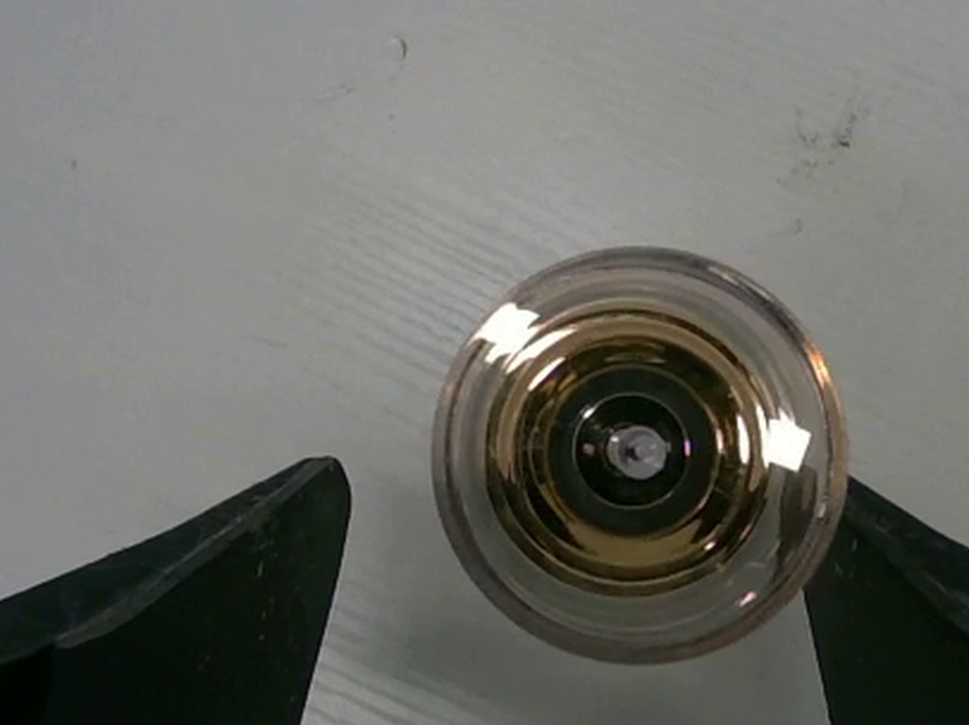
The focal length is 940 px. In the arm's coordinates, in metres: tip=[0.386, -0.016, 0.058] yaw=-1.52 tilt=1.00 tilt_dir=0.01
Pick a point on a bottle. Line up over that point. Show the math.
Bottle: at (638, 451)
Going straight down, the gripper lands at: (568, 484)
Gap right in the picture ≈ 0.005 m
Gap up in the picture ≈ 0.003 m
Picture right, in the arm's axes = (cos(yaw), sin(yaw)) = (cos(-1.52), sin(-1.52)) = (0.051, -0.999)
Picture up, in the arm's axes = (-sin(yaw), cos(yaw)) = (0.999, 0.051)
Move = gap right × picture right + gap up × picture up = 0.005 × (0.051, -0.999) + 0.003 × (0.999, 0.051) = (0.003, -0.005) m
Goal = tip + move = (0.386, -0.016) + (0.003, -0.005) = (0.389, -0.021) m
Length of the move = √(0.003² + (-0.005)²) = 0.006 m
Already lined up (within 0.02 m)? 0.006 < 0.02, so yes
